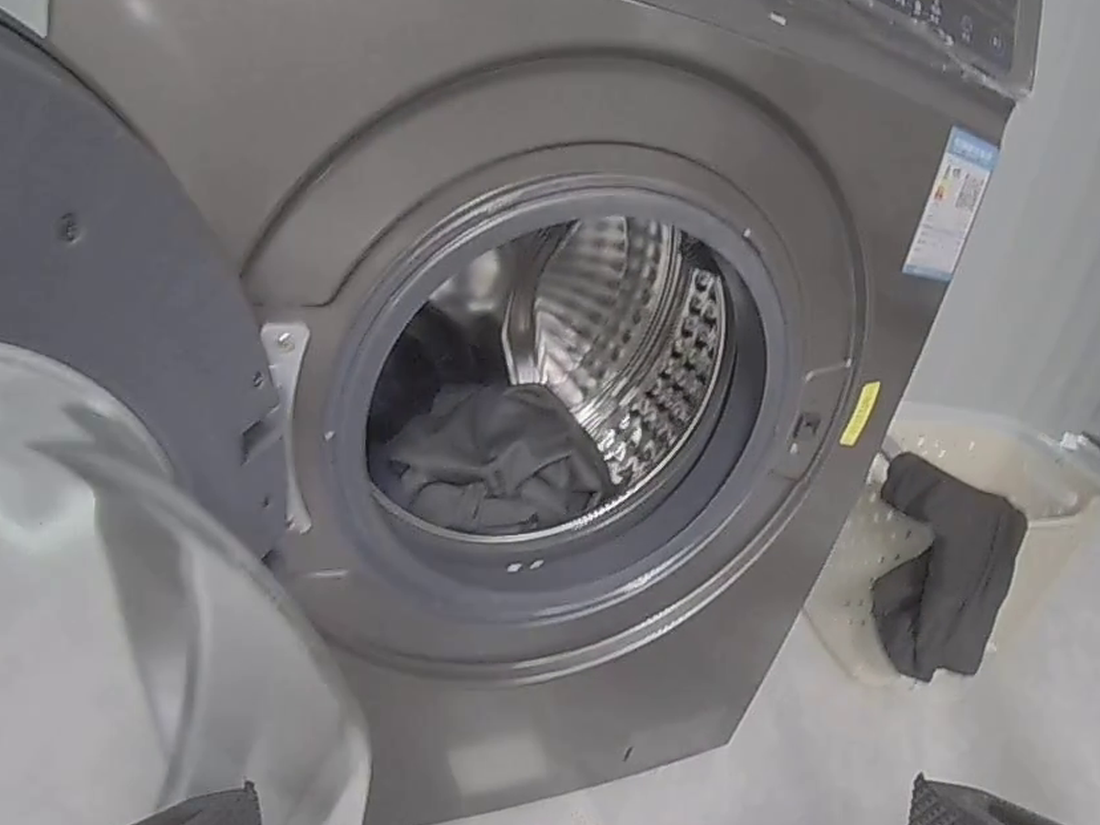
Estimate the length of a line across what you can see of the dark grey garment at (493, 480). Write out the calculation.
Actual span ≈ 13.7 cm
Endpoints: (493, 385), (493, 533)
Apparent span = 533 − 385 = 148 px
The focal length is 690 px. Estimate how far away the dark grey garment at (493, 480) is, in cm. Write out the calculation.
Distance from the camera = focal length × actual span / apparent span = 690 × 13.7 / 148 = 63.9 cm
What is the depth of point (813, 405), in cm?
52.6
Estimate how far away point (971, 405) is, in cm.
170.1
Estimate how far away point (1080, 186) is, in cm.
139.3
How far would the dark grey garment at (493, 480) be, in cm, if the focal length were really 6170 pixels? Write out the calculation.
Distance from the camera = focal length × actual span / apparent span = 6170 × 13.7 / 148 = 571.1 cm
